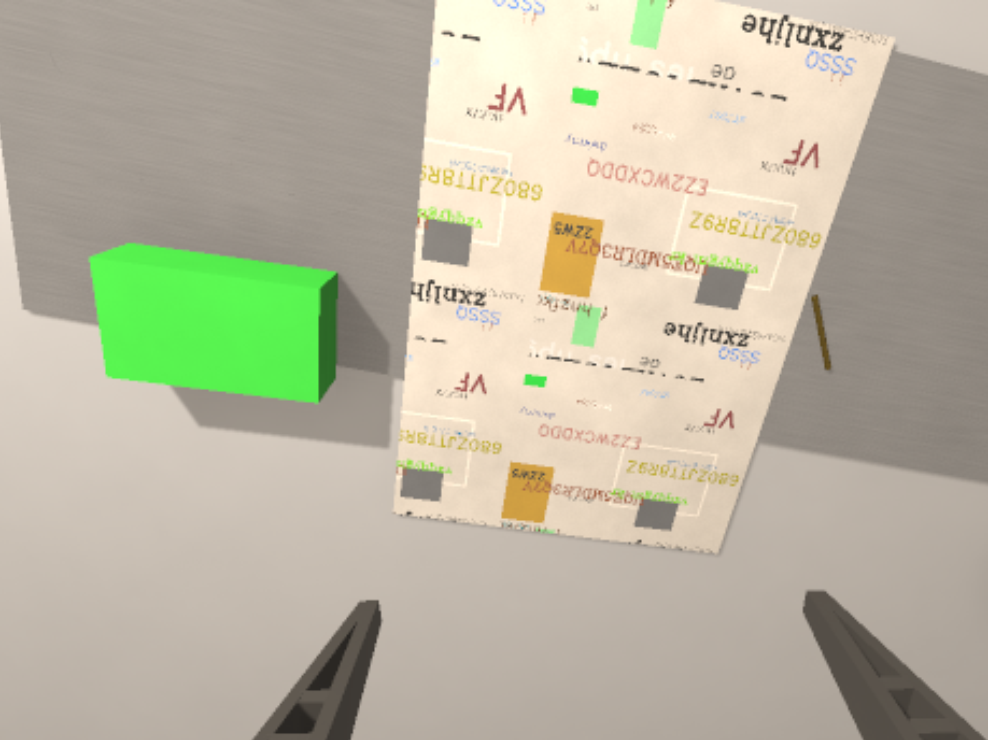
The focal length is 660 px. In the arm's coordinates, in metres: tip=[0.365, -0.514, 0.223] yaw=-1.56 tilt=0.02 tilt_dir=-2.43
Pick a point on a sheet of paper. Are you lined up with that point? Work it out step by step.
Sheet of paper: at (616, 254)
Going straight down, the gripper lands at: (552, 305)
Offset right in the picture ≈ 0.033 m
Offset up in the picture ≈ 0.027 m
Picture right, in the arm's axes = (cos(yaw), sin(yaw)) = (cos(-1.56), sin(-1.56)) = (0.011, -1.000)
Picture up, in the arm's axes = (-sin(yaw), cos(yaw)) = (1.000, 0.011)
Move = offset right × picture right + offset up × picture up = 0.033 × (0.011, -1.000) + 0.027 × (1.000, 0.011) = (0.027, -0.033) m
Target = tip + move = (0.365, -0.514) + (0.027, -0.033) = (0.392, -0.547) m
Length of the move = √(0.027² + (-0.033)²) = 0.043 m
Lined up (within 0.02 m)? 0.043 ≥ 0.02, so no
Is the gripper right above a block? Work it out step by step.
Block: at (216, 321)
Going straight down, the gripper lands at: (552, 305)
Offset right in the picture ≈ -0.164 m
Offset up in the picture ≈ 0.006 m, ignoring height (the point only appears below the landing spot because of the viewpoint)
Picture right, in the arm's axes = (cos(yaw), sin(yaw)) = (cos(-1.56), sin(-1.56)) = (0.011, -1.000)
Picture up, in the arm's axes = (-sin(yaw), cos(yaw)) = (1.000, 0.011)
Move = offset right × picture right + offset up × picture up = -0.164 × (0.011, -1.000) + 0.006 × (1.000, 0.011) = (0.004, 0.164) m
Target = tip + move = (0.365, -0.514) + (0.004, 0.164) = (0.369, -0.350) m
Length of the move = √(0.004² + 0.164²) = 0.164 m
Lined up (within 0.02 m)? 0.164 ≥ 0.02, so no
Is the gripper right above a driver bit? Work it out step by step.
Driver bit: at (821, 332)
Going straight down, the gripper lands at: (552, 305)
Offset right in the picture ≈ 0.147 m
Offset up in the picture ≈ -0.018 m
Picture right, in the arm's axes = (cos(yaw), sin(yaw)) = (cos(-1.56), sin(-1.56)) = (0.011, -1.000)
Picture up, in the arm's axes = (-sin(yaw), cos(yaw)) = (1.000, 0.011)
Move = offset right × picture right + offset up × picture up = 0.147 × (0.011, -1.000) + (-0.018) × (1.000, 0.011) = (-0.016, -0.147) m
Target = tip + move = (0.365, -0.514) + (-0.016, -0.147) = (0.349, -0.661) m
Length of the move = √((-0.016)² + (-0.147)²) = 0.148 m
Lined up (within 0.02 m)? 0.148 ≥ 0.02, so no
